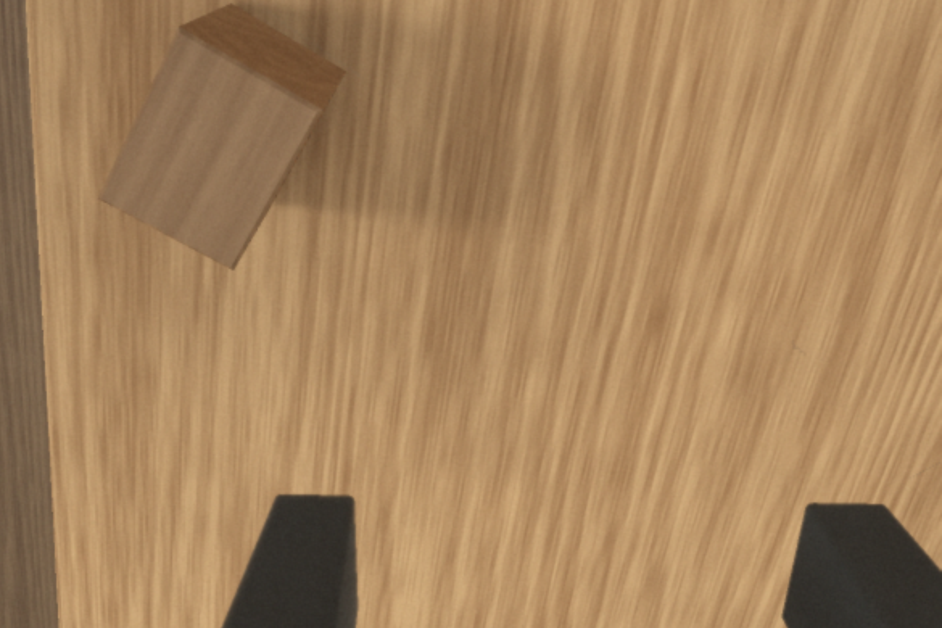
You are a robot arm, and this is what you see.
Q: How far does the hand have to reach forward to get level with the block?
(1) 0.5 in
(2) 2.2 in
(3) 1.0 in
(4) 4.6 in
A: 2
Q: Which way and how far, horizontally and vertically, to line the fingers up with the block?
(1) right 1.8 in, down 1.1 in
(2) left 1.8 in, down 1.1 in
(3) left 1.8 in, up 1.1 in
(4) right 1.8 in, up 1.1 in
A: 3
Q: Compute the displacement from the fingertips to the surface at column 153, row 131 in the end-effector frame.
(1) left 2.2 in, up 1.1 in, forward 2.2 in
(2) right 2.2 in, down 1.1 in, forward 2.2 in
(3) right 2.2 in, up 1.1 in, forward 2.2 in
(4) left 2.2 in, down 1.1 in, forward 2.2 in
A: 1
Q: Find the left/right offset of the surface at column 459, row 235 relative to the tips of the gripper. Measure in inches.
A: Left 0.4 in
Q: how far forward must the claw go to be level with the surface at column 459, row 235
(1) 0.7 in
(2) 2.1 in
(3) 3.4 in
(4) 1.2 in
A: 3
